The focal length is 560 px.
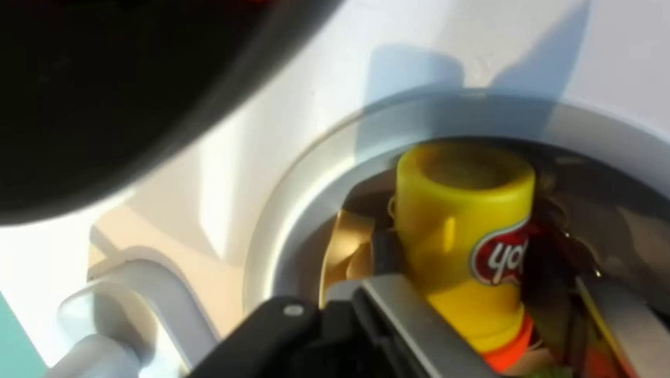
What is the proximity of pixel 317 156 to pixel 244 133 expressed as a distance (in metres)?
0.025

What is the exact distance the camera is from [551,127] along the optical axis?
0.133m

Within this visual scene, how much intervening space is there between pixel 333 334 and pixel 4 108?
86 mm

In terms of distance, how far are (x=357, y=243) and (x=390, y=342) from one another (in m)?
0.077

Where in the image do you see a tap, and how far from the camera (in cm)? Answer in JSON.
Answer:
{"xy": [89, 376], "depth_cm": 18.7}

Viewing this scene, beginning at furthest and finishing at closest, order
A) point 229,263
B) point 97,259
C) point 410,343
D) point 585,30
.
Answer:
point 97,259, point 229,263, point 585,30, point 410,343

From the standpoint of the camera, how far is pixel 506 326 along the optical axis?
0.152 meters

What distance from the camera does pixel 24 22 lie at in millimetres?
133

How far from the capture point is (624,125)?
126 millimetres

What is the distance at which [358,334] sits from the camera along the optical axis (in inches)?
4.61

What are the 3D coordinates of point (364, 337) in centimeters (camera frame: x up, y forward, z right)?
(-3.0, 11.3, 0.6)

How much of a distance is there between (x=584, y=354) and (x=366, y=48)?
0.090m

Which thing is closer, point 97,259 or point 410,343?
point 410,343

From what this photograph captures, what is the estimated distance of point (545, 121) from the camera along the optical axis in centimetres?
13.3

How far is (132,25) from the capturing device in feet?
0.423

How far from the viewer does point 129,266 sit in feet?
0.672

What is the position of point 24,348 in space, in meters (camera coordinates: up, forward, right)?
(-0.333, 1.213, -0.648)
